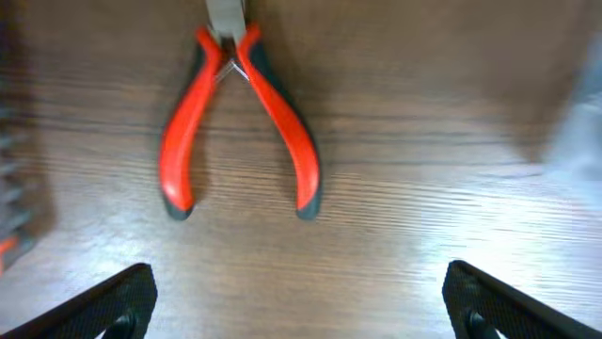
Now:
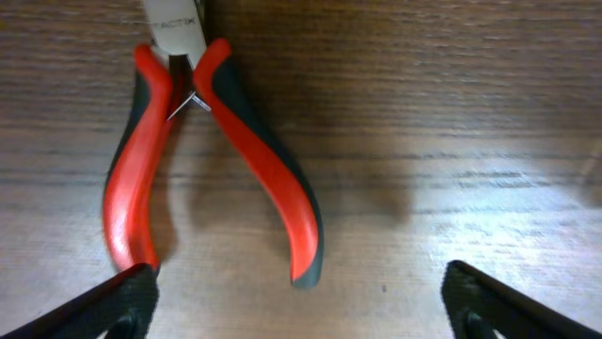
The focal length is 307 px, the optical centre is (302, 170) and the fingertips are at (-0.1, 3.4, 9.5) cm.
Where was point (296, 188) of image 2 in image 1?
[306, 139]
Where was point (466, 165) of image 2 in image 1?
[433, 126]
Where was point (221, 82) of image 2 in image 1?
[257, 56]
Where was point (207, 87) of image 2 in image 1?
[246, 60]
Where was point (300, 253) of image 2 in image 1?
[304, 190]
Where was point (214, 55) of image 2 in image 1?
[252, 36]
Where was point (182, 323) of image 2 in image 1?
[207, 259]
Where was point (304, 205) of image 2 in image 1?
[310, 153]
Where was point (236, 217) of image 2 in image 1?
[258, 164]
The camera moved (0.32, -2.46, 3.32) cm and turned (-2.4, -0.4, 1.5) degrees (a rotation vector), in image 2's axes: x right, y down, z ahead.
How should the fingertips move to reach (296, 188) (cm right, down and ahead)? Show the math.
Match in image 1: (306, 139)
Lens distortion: small
With the camera's turn undone = (306, 139) rotated by (2.4, 0.4, -1.5) degrees = (307, 126)
Parallax in y = 126 - 188 = -62 px
Pixels from centre = 126 - 170 = -44 px
Depth = (focal length * move down - pixels from centre * move ahead) / parallax = (307 * (-2.46) - (-44) * 3.32) / (-62) = (-755.22 - (-146.08)) / (-62) = -609.14 / (-62) = 9.8 cm
Right of the camera = (x - centre x) * depth / focal length = (296 - 302) * 9.8 / 307 = -0.2 cm
Down from the camera = (y - centre y) * depth / focal length = (188 - 170) * 9.8 / 307 = 0.6 cm
Offset = (right, down, depth) - fingertips = (-0.2, 0.6, 9.8) - (-0.1, 3.4, 9.5) = (-0.1, -2.8, 0.3) cm
Between the fingers? no
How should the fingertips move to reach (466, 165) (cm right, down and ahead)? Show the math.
Match in image 1: (433, 126)
Lens distortion: small
With the camera's turn undone = (433, 126) rotated by (2.4, 0.4, -1.5) degrees = (435, 109)
Parallax in y = 109 - 165 = -56 px
Pixels from centre = 109 - 170 = -61 px
Depth = (focal length * move down - pixels from centre * move ahead) / parallax = (307 * (-2.46) - (-61) * 3.32) / (-56) = (-755.22 - (-202.52)) / (-56) = -552.7 / (-56) = 9.9 cm
Right of the camera = (x - centre x) * depth / focal length = (466 - 302) * 9.9 / 307 = 5.3 cm
Down from the camera = (y - centre y) * depth / focal length = (165 - 170) * 9.9 / 307 = -0.2 cm
Offset = (right, down, depth) - fingertips = (5.3, -0.2, 9.9) - (-0.1, 3.4, 9.5) = (5.4, -3.6, 0.4) cm
Between the fingers? no
